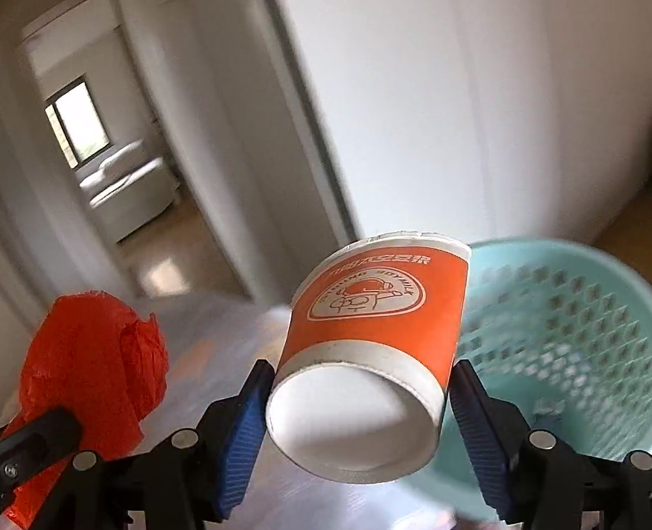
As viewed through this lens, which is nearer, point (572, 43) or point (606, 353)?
point (606, 353)

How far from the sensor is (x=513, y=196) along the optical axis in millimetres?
813

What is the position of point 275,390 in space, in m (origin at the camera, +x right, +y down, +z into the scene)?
(-0.014, 0.034, 0.095)

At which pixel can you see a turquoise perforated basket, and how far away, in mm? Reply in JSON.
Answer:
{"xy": [572, 323], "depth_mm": 315}

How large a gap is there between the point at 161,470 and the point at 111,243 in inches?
111.62

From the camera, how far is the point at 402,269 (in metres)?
0.120

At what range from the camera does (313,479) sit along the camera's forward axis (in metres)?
0.200

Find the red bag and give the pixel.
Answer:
(97, 358)

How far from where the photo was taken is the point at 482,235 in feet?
2.645

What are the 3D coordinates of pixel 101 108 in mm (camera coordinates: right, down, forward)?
(-3130, -2134, 3925)

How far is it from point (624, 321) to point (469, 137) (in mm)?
535

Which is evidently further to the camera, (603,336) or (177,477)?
(603,336)

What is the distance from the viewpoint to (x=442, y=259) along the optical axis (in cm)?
12.8

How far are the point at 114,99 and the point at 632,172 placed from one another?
5444 millimetres

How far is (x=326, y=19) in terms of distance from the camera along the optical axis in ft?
1.464

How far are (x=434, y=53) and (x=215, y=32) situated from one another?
1.713ft

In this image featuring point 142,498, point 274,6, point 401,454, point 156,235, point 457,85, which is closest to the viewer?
point 142,498

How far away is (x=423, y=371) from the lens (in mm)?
91

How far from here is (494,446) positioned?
69mm
